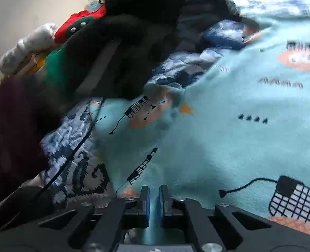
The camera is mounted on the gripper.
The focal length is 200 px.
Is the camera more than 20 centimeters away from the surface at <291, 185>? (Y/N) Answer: N
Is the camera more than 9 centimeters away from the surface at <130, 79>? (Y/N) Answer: Y
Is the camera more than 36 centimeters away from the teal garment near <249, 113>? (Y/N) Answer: N
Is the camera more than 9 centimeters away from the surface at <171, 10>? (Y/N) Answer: Y
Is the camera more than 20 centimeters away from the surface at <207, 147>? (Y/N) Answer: N
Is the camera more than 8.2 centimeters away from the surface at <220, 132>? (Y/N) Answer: Y
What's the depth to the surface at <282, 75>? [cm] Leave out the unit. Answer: 15.5
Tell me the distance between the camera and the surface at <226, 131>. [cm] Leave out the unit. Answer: 14.7
